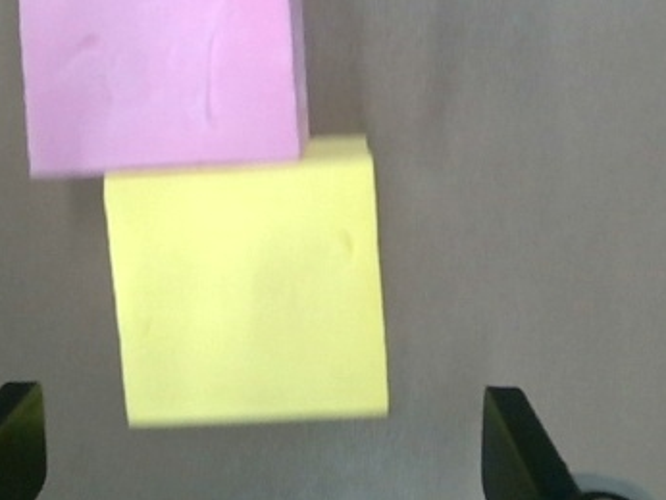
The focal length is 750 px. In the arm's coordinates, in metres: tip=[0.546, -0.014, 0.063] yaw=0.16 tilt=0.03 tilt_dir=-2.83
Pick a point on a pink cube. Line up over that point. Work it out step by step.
Pink cube: pixel (164, 35)
Going straight down, the gripper lands at: (268, 403)
Error right in the image: about -0.020 m
Error up in the image: about 0.087 m
Image right, in the arm's axes = (cos(yaw), sin(yaw)) = (cos(0.16), sin(0.16)) = (0.987, 0.159)
Image up, in the arm's axes = (-sin(yaw), cos(yaw)) = (-0.159, 0.987)
Move = error right * image right + error up * image up = -0.020 * (0.987, 0.159) + 0.087 * (-0.159, 0.987) = (-0.034, 0.083) m
Target = tip + move = (0.546, -0.014) + (-0.034, 0.083) = (0.512, 0.069) m
Length of the move = sqrt((-0.034)^2 + 0.083^2) = 0.090 m
Lined up before moving (within 0.02 m)? 0.090 >= 0.02, so no
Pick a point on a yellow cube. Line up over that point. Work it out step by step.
Yellow cube: pixel (249, 285)
Going straight down, the gripper lands at: (268, 403)
Error right in the image: about -0.003 m
Error up in the image: about 0.029 m
Image right, in the arm's axes = (cos(yaw), sin(yaw)) = (cos(0.16), sin(0.16)) = (0.987, 0.159)
Image up, in the arm's axes = (-sin(yaw), cos(yaw)) = (-0.159, 0.987)
Move = error right * image right + error up * image up = -0.003 * (0.987, 0.159) + 0.029 * (-0.159, 0.987) = (-0.008, 0.028) m
Target = tip + move = (0.546, -0.014) + (-0.008, 0.028) = (0.538, 0.014) m
Length of the move = sqrt((-0.008)^2 + 0.028^2) = 0.029 m
Lined up before moving (within 0.02 m)? 0.029 >= 0.02, so no
